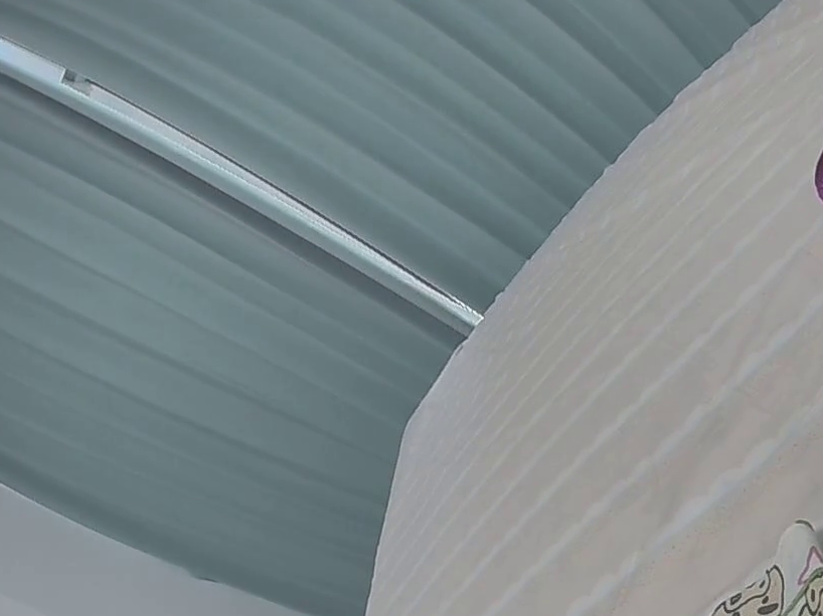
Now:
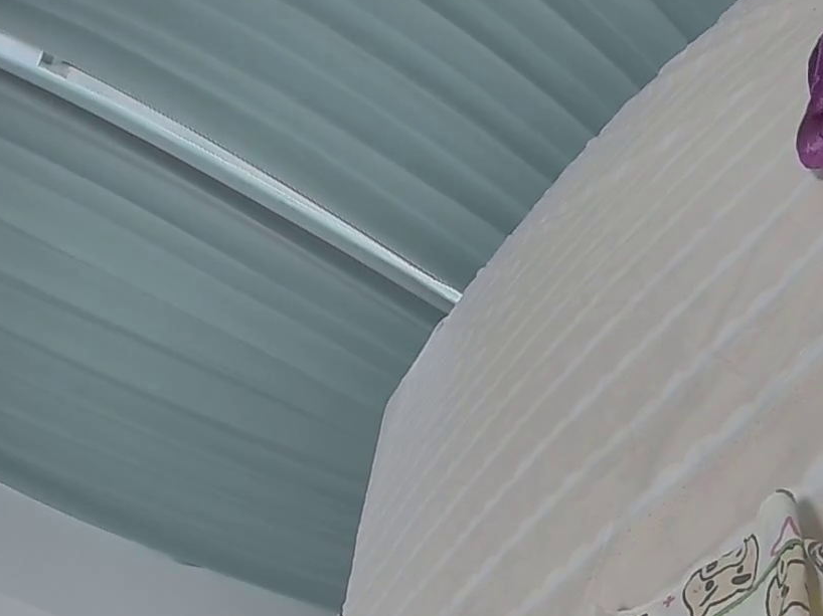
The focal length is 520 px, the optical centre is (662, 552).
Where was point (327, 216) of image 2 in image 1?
[348, 239]
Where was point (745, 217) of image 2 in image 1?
[764, 251]
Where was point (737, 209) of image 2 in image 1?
[757, 242]
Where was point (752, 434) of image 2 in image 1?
[774, 470]
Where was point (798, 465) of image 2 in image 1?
[820, 502]
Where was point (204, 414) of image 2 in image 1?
[225, 432]
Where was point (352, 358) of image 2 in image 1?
[372, 379]
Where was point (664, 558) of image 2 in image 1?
[688, 590]
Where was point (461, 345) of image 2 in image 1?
[481, 369]
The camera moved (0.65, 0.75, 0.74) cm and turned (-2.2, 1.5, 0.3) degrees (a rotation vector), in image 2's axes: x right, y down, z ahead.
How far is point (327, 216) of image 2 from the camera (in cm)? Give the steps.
Same point in image 1: (348, 239)
Lens distortion: too large to triangulate
Depth ≈ 114.0 cm
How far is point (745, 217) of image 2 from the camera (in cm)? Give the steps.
Same point in image 1: (764, 251)
Lens distortion: too large to triangulate
Depth ≈ 38.7 cm
